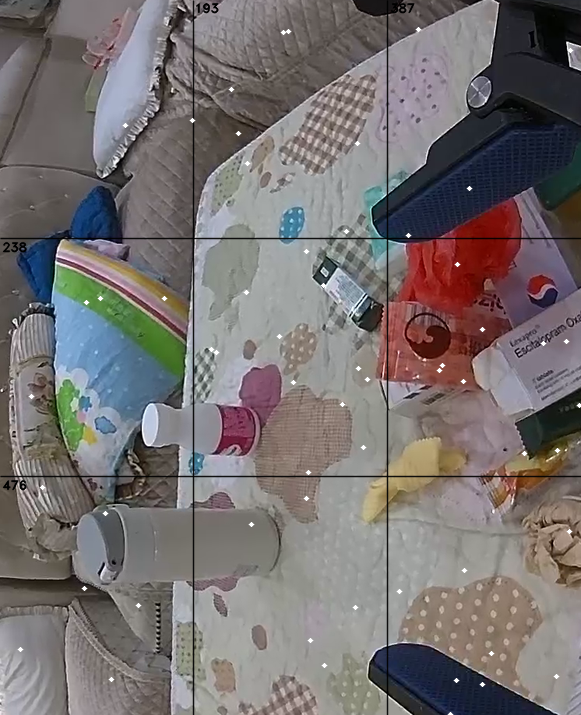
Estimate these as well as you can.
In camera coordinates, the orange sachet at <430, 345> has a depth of 26.6 cm.
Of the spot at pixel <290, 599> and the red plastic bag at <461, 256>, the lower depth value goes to the red plastic bag at <461, 256>.
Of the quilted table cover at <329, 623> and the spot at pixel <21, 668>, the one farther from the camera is the spot at pixel <21, 668>.
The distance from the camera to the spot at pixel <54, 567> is 139.1 cm.
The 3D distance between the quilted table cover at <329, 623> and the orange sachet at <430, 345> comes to 23.6 cm.
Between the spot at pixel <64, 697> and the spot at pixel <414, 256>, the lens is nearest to the spot at pixel <414, 256>.
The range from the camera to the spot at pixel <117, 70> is 141.1 cm.
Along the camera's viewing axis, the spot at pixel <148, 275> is 107.1 cm out.
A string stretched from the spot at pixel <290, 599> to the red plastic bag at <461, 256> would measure 31.9 cm.
